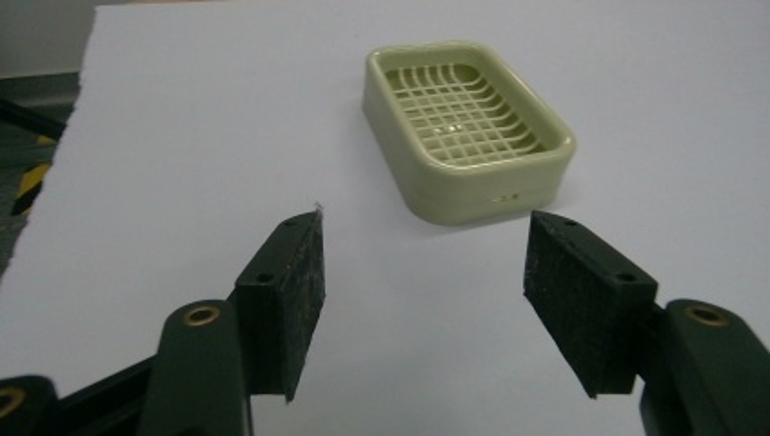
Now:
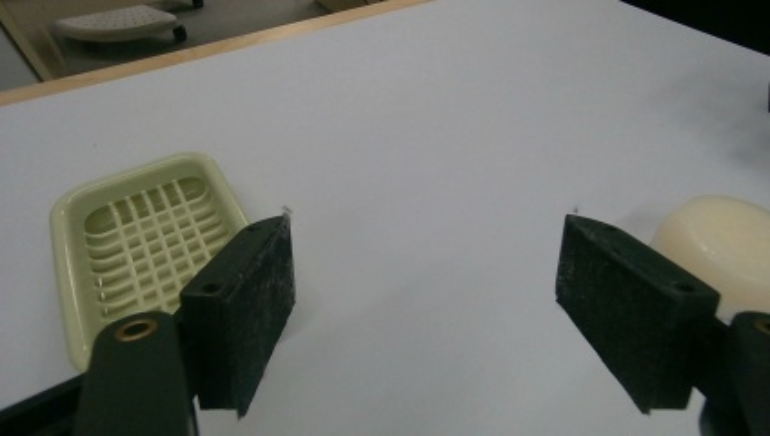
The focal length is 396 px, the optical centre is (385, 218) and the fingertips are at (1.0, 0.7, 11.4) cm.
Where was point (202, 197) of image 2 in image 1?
[474, 82]
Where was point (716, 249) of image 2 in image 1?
out of view
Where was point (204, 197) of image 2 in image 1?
[477, 83]
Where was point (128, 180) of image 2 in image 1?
[419, 52]
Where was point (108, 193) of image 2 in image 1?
[402, 59]
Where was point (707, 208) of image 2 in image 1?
out of view
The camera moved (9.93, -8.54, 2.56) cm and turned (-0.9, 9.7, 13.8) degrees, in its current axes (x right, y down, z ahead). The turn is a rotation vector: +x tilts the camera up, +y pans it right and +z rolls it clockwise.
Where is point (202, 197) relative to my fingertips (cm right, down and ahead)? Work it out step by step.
Same point in image 1: (474, 82)
Lens distortion: small
With the camera's turn undone = (474, 82) rotated by (0.9, -9.7, -13.8) degrees = (371, 68)
Parallax in x = 371 - 202 = 169 px
Pixels from centre = 371 - 385 = -14 px
Depth = (focal length * move right - pixels from centre * move ahead) / parallax = (396 * 9.93 - (-14) * 2.56) / 169 = (3932.28 - (-35.84)) / 169 = 3968.12 / 169 = 23.5 cm
Right of the camera = (x - centre x) * depth / focal length = (202 - 385) * 23.5 / 396 = -10.9 cm
Down from the camera = (y - centre y) * depth / focal length = (197 - 218) * 23.5 / 396 = -1.2 cm
Offset = (right, down, depth) - fingertips = (-10.9, -1.2, 23.5) - (1.0, 0.7, 11.4) = (-11.9, -1.9, 12.1) cm
Between the fingers? no
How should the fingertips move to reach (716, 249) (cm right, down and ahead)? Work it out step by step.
Same point in image 1: out of view, so can't triangulate
Depth ≈ 19.4 cm
Right of the camera ≈ 16.4 cm
Down from the camera ≈ 1.6 cm
Offset = (right, down, depth) - fingertips = (16.4, 1.6, 19.4) - (1.0, 0.7, 11.4) = (15.4, 0.9, 8.0) cm
Between the fingers? no
